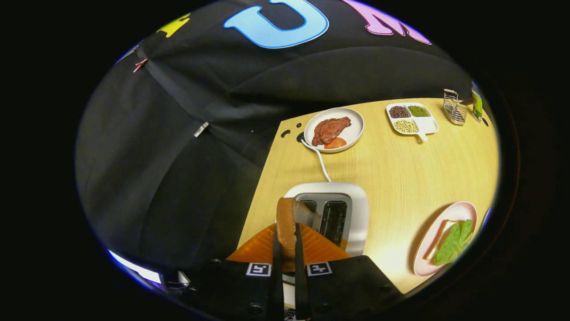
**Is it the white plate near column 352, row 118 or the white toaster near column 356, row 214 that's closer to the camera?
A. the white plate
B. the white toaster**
B. the white toaster

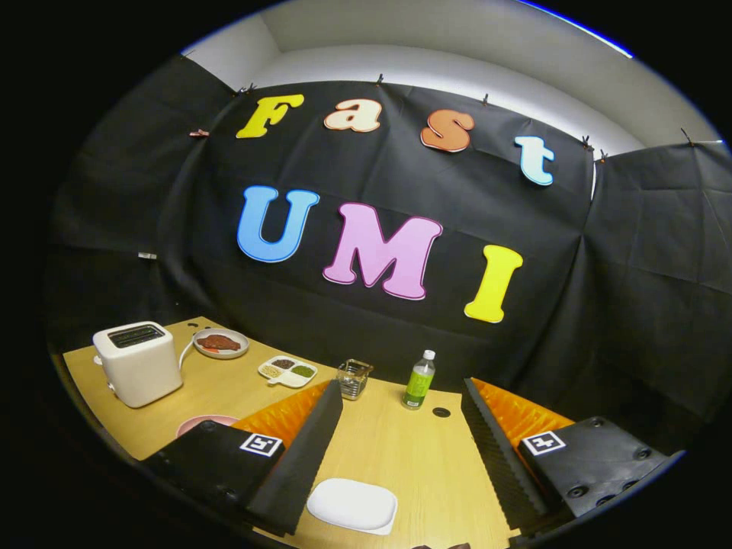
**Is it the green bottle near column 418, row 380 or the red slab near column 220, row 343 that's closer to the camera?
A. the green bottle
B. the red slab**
A. the green bottle

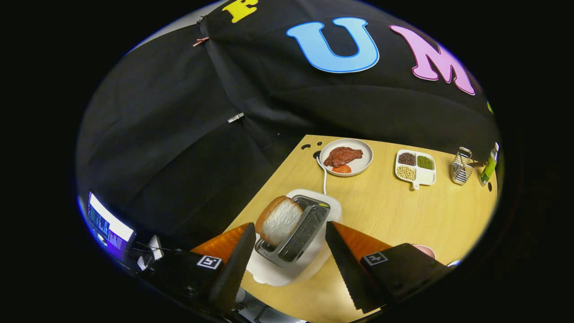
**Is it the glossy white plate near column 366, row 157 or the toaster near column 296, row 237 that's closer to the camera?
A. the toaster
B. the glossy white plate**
A. the toaster

